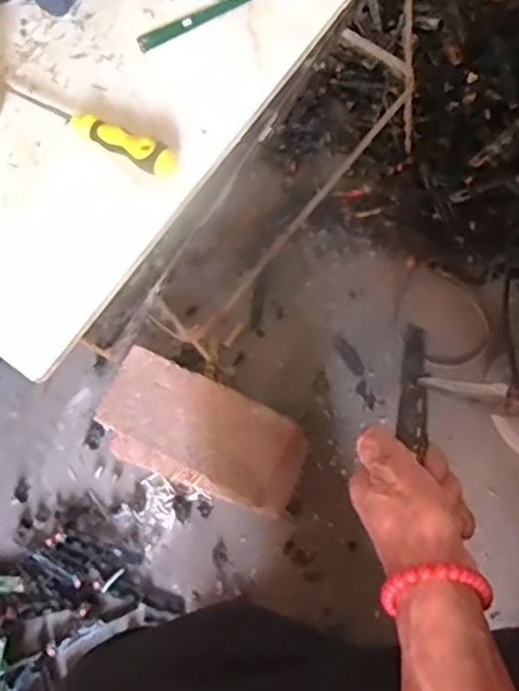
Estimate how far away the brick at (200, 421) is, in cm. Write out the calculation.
Opposite edges: (105, 393), (298, 484)
Actual size across the line of sight ≈ 25.5 cm
Size in pixels = √((298 - 105)² + (484 - 393)²) = 213 px
Focal length ≈ 680 px
Distance = focal length · actual size / size in pixels = 680 · 25.5 / 213 = 81.4 cm
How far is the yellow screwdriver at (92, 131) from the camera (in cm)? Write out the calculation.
Opposite edges: (8, 84), (172, 174)
Actual size across the line of sight ≈ 13.1 cm
Size in pixels = √((172 - 8)² + (174 - 84)²) = 187 px
Distance = focal length · actual size / size in pixels = 680 · 13.1 / 187 = 47.6 cm
